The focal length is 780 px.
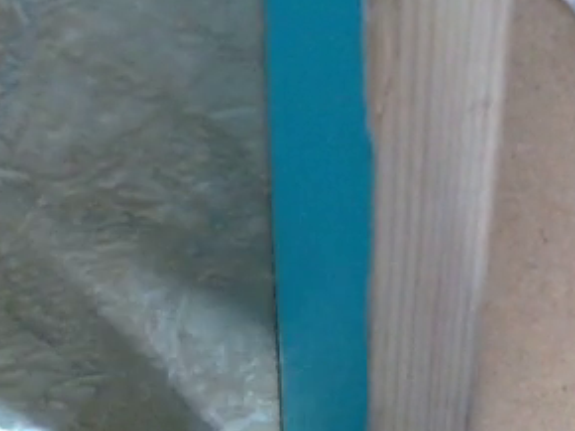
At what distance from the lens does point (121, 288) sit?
0.264 feet

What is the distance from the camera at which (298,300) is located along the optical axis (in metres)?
0.088

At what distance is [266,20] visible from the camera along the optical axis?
7.7 cm

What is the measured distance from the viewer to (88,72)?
0.071 metres

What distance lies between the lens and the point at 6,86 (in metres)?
0.068

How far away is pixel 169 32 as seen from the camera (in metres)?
0.073

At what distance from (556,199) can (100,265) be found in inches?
2.36

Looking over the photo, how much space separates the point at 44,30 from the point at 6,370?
33 millimetres

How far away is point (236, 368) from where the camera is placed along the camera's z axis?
3.59 inches

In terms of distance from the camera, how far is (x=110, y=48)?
0.234ft

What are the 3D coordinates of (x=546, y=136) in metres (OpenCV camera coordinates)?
(0.033, -0.010, 0.098)

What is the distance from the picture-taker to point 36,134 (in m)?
0.071

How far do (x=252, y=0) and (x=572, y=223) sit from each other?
56mm

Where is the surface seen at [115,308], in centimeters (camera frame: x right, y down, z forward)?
(-1.7, 1.0, 8.1)

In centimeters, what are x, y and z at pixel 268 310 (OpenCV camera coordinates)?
(-0.2, 1.1, 9.0)

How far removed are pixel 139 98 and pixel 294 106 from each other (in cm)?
1.6
